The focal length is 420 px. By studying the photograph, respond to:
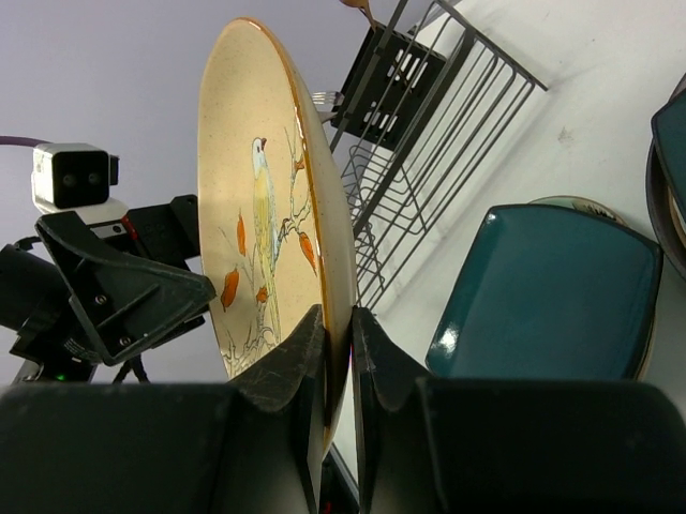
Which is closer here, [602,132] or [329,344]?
[329,344]

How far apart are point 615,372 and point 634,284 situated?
0.053 meters

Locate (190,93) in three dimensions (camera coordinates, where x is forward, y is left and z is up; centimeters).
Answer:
(74.8, 26.5, 28.9)

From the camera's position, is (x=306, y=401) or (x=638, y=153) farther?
(x=638, y=153)

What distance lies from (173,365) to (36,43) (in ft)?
1.933

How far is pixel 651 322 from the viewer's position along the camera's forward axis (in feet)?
0.783

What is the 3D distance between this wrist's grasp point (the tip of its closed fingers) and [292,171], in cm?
6.7

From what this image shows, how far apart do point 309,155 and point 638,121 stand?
0.303 meters

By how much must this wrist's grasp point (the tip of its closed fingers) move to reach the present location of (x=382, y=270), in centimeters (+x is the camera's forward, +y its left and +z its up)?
(48.3, -6.4, -0.2)

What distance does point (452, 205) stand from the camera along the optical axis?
0.507 metres

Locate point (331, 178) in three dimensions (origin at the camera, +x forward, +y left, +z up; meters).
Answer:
(0.133, 0.002, 0.024)

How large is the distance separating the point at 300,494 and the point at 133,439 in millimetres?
52

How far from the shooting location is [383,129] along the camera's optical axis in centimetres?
64.6

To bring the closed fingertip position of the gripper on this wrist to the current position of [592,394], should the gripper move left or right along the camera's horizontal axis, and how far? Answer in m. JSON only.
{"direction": "right", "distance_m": 0.020}

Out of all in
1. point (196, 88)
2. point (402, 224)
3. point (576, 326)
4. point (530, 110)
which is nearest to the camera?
point (576, 326)

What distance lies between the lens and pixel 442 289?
0.479 meters

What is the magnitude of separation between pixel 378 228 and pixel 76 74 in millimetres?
561

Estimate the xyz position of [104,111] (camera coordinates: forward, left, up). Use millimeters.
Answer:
(711, 399, 244)

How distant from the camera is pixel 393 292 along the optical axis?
0.584 m

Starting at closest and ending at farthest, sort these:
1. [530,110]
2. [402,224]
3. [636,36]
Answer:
[636,36] < [530,110] < [402,224]

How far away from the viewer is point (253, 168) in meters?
0.217

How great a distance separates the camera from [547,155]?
1.258 feet

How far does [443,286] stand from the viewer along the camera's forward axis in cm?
47.8

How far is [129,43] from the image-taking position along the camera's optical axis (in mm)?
708

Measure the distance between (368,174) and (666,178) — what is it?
58.0cm

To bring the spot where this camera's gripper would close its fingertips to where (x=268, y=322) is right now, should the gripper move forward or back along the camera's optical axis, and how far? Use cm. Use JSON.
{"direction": "forward", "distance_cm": 7.0}
